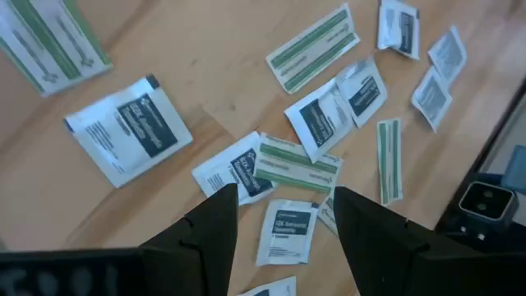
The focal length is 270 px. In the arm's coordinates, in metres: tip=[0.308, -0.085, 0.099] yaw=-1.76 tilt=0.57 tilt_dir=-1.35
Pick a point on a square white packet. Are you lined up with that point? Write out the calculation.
Square white packet: at (227, 168)
Going straight down, the gripper lands at: (213, 162)
Error right in the image ≈ 0.009 m
Error up in the image ≈ -0.005 m
Image right, in the arm's axes = (cos(yaw), sin(yaw)) = (cos(-1.76), sin(-1.76)) = (-0.188, -0.982)
Image up, in the arm's axes = (-sin(yaw), cos(yaw)) = (0.982, -0.188)
Move = error right × image right + error up × image up = 0.009 × (-0.188, -0.982) + (-0.005) × (0.982, -0.188) = (-0.007, -0.008) m
Goal = tip + move = (0.308, -0.085) + (-0.007, -0.008) = (0.301, -0.093) m
Distance to move = √((-0.007)² + (-0.008)²) = 0.011 m
Lined up (within 0.02 m)? 0.011 < 0.02, so yes
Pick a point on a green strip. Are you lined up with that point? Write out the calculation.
Green strip: at (325, 57)
Going straight down, the gripper lands at: (213, 162)
Error right in the image ≈ 0.096 m
Error up in the image ≈ 0.079 m
Image right, in the arm's axes = (cos(yaw), sin(yaw)) = (cos(-1.76), sin(-1.76)) = (-0.188, -0.982)
Image up, in the arm's axes = (-sin(yaw), cos(yaw)) = (0.982, -0.188)
Move = error right × image right + error up × image up = 0.096 × (-0.188, -0.982) + 0.079 × (0.982, -0.188) = (0.060, -0.109) m
Goal = tip + move = (0.308, -0.085) + (0.060, -0.109) = (0.368, -0.194) m
Distance to move = √(0.060² + (-0.109)²) = 0.124 m
Lined up (within 0.02 m)? 0.124 ≥ 0.02, so no
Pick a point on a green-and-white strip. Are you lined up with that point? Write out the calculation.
Green-and-white strip: at (285, 167)
Going straight down, the gripper lands at: (213, 162)
Error right in the image ≈ 0.059 m
Error up in the image ≈ -0.009 m
Image right, in the arm's axes = (cos(yaw), sin(yaw)) = (cos(-1.76), sin(-1.76)) = (-0.188, -0.982)
Image up, in the arm's axes = (-sin(yaw), cos(yaw)) = (0.982, -0.188)
Move = error right × image right + error up × image up = 0.059 × (-0.188, -0.982) + (-0.009) × (0.982, -0.188) = (-0.020, -0.056) m
Goal = tip + move = (0.308, -0.085) + (-0.020, -0.056) = (0.288, -0.141) m
Distance to move = √((-0.020)² + (-0.056)²) = 0.059 m
Lined up (within 0.02 m)? 0.059 ≥ 0.02, so no
